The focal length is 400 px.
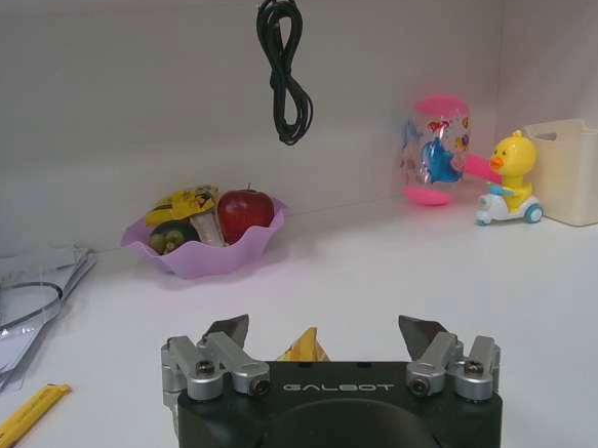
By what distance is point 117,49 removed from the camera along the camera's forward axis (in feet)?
1.816

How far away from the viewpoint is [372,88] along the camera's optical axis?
2.170 feet

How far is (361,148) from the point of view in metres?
0.688

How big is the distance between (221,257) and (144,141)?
0.248 metres

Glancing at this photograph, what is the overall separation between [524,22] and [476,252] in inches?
16.66

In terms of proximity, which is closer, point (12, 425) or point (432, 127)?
point (12, 425)

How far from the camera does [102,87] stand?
0.562 meters

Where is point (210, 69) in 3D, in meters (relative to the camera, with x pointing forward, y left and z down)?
(0.591, 0.128, -0.225)

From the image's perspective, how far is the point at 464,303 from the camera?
0.382m

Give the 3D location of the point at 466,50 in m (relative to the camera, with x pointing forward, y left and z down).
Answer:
(0.684, -0.285, -0.295)

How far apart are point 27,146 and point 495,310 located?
2.034 feet

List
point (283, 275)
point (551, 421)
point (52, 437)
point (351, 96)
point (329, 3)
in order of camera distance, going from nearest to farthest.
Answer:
point (551, 421), point (52, 437), point (283, 275), point (329, 3), point (351, 96)

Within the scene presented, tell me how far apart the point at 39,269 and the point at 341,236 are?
399mm

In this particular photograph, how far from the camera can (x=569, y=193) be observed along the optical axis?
1.679 feet

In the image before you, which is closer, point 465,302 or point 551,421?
point 551,421

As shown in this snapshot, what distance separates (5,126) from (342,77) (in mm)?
484

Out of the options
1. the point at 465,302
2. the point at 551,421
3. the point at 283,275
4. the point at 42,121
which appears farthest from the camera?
the point at 42,121

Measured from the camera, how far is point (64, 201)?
0.593m

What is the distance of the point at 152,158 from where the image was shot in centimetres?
60.7

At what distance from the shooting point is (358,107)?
66.5 cm

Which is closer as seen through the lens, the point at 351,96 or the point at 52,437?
the point at 52,437

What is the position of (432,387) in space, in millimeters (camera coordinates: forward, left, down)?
(124, -42, 51)

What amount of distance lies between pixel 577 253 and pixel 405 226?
8.50 inches
